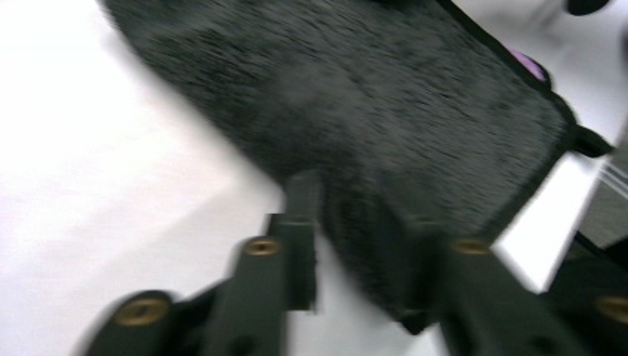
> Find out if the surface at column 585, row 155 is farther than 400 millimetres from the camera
No.
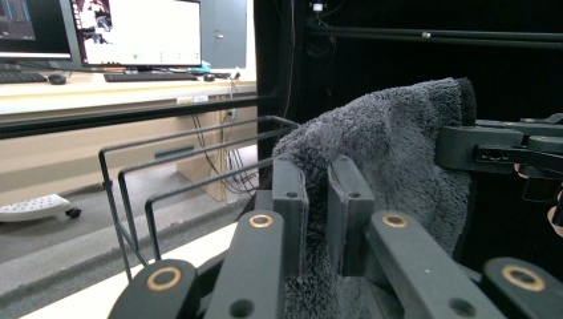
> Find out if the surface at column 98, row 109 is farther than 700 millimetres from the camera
Yes.
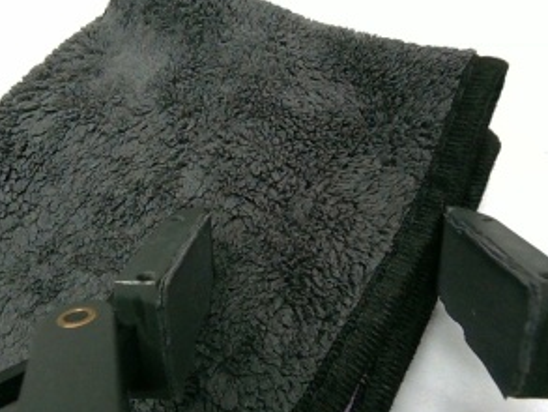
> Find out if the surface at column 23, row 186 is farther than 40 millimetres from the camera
Yes.
